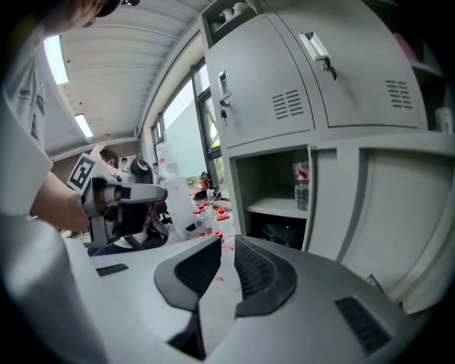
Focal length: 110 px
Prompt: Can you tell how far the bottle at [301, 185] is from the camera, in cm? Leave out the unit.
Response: 29.8

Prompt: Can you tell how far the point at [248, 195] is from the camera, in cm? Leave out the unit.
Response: 47.1

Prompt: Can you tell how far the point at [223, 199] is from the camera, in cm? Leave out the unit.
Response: 145.2

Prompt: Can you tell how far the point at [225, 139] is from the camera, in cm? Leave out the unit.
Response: 35.0

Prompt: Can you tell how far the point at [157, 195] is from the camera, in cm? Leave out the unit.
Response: 16.1

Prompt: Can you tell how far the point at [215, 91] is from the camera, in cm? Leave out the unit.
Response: 31.0

